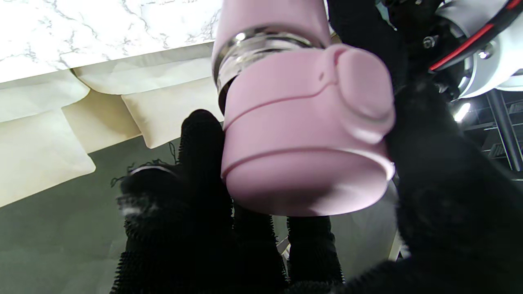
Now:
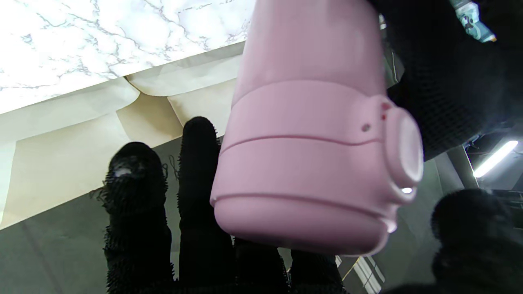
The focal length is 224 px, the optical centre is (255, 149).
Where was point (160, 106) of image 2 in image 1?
[112, 105]
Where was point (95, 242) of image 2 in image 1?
[35, 253]
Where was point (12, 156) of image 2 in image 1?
out of view
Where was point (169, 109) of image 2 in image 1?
[122, 108]
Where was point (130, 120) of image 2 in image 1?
[77, 118]
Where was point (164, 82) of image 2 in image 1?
[117, 80]
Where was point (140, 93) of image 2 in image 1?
[90, 90]
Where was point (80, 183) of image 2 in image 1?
[15, 187]
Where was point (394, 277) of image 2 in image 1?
[345, 264]
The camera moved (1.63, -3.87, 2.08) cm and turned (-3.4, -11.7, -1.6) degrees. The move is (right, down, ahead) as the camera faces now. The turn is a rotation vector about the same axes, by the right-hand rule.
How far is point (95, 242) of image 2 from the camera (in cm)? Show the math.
In image 1: (35, 253)
Lens distortion: too large to triangulate
Depth ~ 44.8 cm
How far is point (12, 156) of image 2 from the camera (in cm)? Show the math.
In image 1: out of view, so can't triangulate
Depth ~ 41.2 cm
